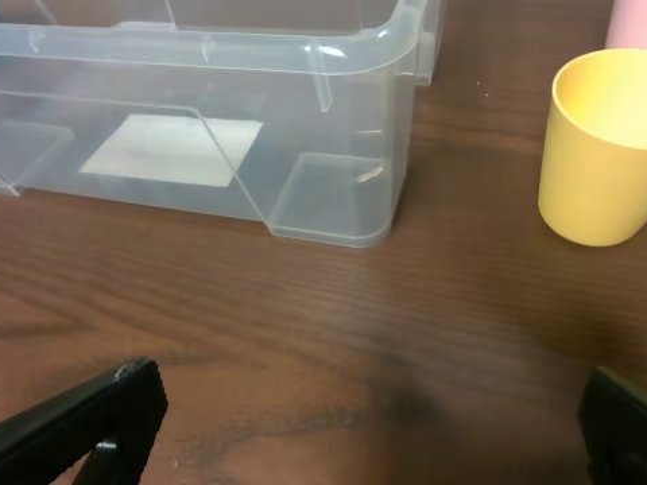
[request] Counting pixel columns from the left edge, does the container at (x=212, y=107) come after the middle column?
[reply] no
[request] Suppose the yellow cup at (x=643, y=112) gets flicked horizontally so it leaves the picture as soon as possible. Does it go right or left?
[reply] right
